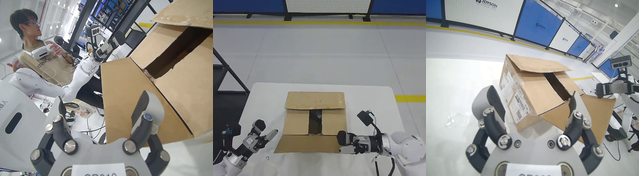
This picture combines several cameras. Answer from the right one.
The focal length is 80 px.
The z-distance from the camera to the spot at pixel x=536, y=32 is 260.9 cm.
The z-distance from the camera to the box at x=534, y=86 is 24.2 cm.
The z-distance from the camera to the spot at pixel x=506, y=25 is 206.7 cm.
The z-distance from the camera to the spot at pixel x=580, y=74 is 334.0 cm.
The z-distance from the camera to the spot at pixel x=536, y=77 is 27.6 cm.
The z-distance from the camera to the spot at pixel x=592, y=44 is 444.7 cm.
